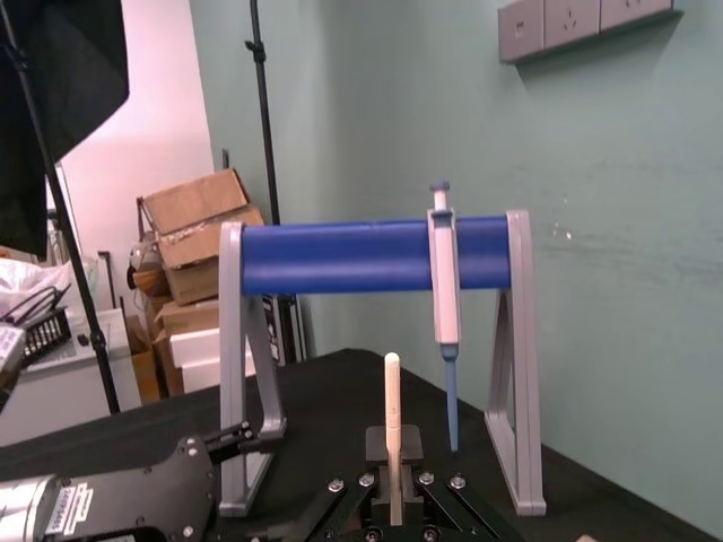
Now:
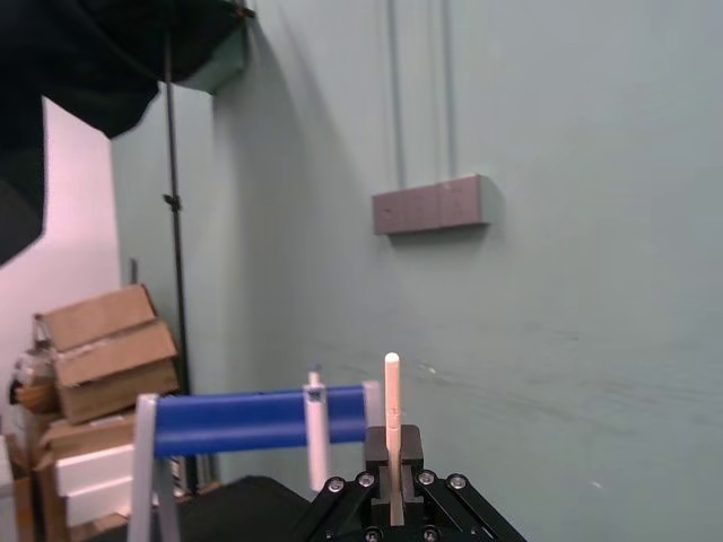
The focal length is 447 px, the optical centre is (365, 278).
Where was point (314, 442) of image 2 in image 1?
[442, 282]
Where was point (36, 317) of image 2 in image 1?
[139, 202]
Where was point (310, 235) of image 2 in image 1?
[413, 85]
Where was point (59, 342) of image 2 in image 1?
[160, 225]
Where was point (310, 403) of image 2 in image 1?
[437, 231]
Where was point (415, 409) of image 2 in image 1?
[541, 284]
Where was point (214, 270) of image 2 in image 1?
[304, 147]
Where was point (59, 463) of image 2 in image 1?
[171, 338]
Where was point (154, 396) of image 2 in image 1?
[237, 226]
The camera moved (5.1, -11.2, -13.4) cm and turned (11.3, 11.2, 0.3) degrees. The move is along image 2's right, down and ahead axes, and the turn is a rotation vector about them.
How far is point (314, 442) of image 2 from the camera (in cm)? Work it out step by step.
Match in image 1: (442, 282)
Lens distortion: small
With the camera's turn undone = (442, 282) rotated by (-11.3, -11.2, -0.3) degrees = (355, 371)
Parallax in y = 371 - 442 = -71 px
Pixels from centre = 371 - 278 = 93 px
Depth = (focal length × move down - pixels from centre × move ahead) / parallax = (447 × (-11.2) - 93 × (-13.4)) / (-71) = (-5006.4 - (-1246.2)) / (-71) = -3760.2 / (-71) = 53.0 cm
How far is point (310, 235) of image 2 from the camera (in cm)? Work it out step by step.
Match in image 1: (413, 85)
Lens distortion: small
With the camera's turn undone = (413, 85) rotated by (-11.3, -11.2, -0.3) degrees = (324, 183)
Parallax in y = 183 - 235 = -52 px
Pixels from centre = 183 - 278 = -95 px
Depth = (focal length × move down - pixels from centre × move ahead) / parallax = (447 × (-11.2) - (-95) × (-13.4)) / (-52) = (-5006.4 - 1273) / (-52) = -6279.4 / (-52) = 120.8 cm
